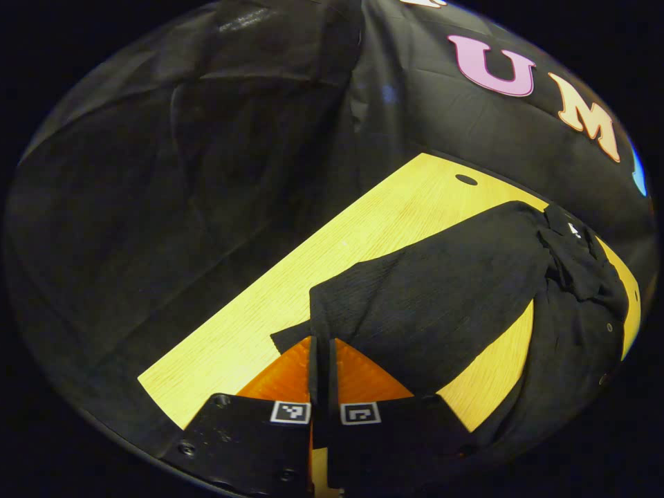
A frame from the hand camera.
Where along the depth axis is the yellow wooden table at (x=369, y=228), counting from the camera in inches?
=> 9.6 inches
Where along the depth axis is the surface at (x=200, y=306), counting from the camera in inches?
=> 13.0 inches
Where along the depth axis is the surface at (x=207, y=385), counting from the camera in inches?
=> 4.1 inches
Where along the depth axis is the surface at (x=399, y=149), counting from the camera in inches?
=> 28.7 inches
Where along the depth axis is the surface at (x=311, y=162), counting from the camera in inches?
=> 22.3 inches
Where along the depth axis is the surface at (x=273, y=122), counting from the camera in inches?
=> 14.1 inches
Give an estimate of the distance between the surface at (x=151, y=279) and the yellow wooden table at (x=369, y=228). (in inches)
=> 12.4 inches
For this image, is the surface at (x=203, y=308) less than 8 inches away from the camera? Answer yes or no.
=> no
